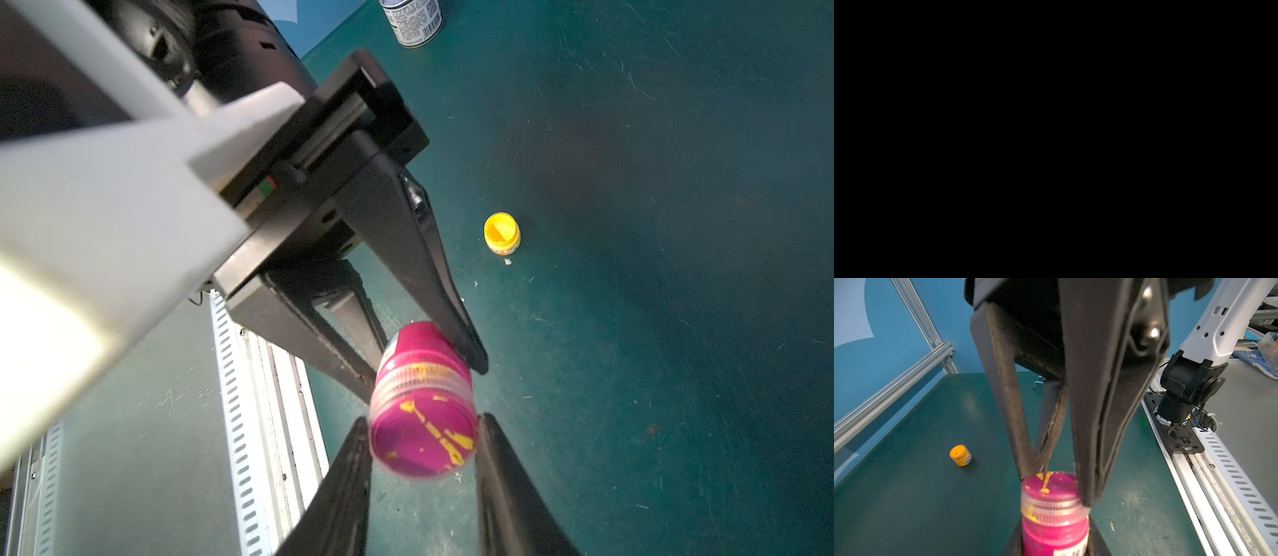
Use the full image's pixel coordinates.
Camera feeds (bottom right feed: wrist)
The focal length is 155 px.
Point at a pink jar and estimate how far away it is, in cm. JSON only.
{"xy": [1054, 533], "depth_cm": 6.4}
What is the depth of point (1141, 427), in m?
0.387
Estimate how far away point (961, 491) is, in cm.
30.8
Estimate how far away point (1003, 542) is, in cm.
24.9
